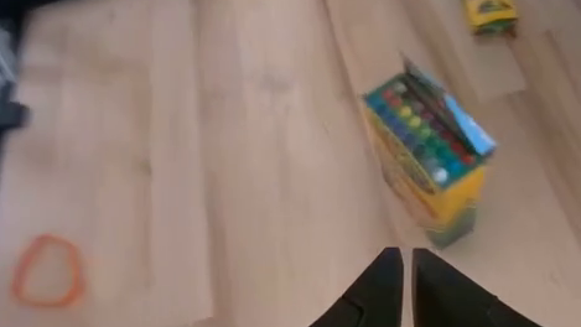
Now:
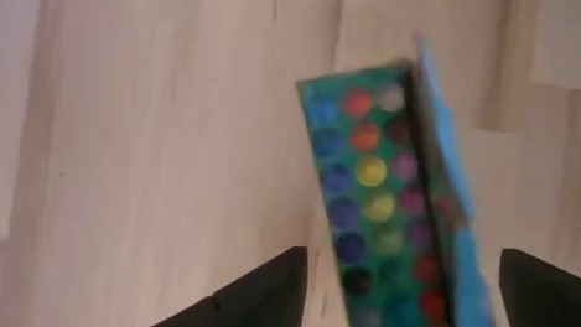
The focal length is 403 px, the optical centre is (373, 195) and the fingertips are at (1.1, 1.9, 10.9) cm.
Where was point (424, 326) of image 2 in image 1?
[457, 156]
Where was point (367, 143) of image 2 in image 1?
[397, 102]
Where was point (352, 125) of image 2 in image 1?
[389, 97]
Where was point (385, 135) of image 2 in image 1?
[403, 98]
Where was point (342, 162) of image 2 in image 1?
[391, 113]
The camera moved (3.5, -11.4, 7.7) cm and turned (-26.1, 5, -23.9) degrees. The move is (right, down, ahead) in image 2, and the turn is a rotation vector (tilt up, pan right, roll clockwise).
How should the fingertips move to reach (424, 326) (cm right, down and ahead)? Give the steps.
Same point in image 1: (457, 156)
Lens distortion: small
With the camera's turn undone = (457, 156) rotated by (26.1, -5, 23.9) degrees = (481, -6)
Disparity in y = -6 - 326 = -332 px
Pixels from centre = -6 - 195 = -201 px
Depth = (focal length · move down - pixels from centre · move ahead) / disparity = (403 · (-11.4) - (-201) · 7.7) / (-332) = (-4594.2 - (-1547.7)) / (-332) = -3046.5 / (-332) = 9.2 cm
Right of the camera = (x - centre x) · depth / focal length = (424 - 373) · 9.2 / 403 = 1.2 cm
Down from the camera = (y - centre y) · depth / focal length = (326 - 195) · 9.2 / 403 = 3.0 cm
From the fingertips = (right, down, depth) - fingertips = (1.2, 3.0, 9.2) - (1.1, 1.9, 10.9) = (0.1, 1.1, -1.7) cm
Between the fingers? yes
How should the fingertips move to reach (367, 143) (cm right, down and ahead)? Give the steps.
Same point in image 1: (397, 102)
Lens distortion: small
With the camera's turn undone = (397, 102) rotated by (26.1, -5, 23.9) degrees = (452, -108)
Disparity in y = -108 - 143 = -251 px
Pixels from centre = -108 - 195 = -303 px
Depth = (focal length · move down - pixels from centre · move ahead) / disparity = (403 · (-11.4) - (-303) · 7.7) / (-251) = (-4594.2 - (-2333.1)) / (-251) = -2261.1 / (-251) = 9.0 cm
Right of the camera = (x - centre x) · depth / focal length = (367 - 373) · 9.0 / 403 = -0.1 cm
Down from the camera = (y - centre y) · depth / focal length = (143 - 195) · 9.0 / 403 = -1.2 cm
From the fingertips = (right, down, depth) - fingertips = (-0.1, -1.2, 9.0) - (1.1, 1.9, 10.9) = (-1.2, -3.1, -1.9) cm
Between the fingers? no
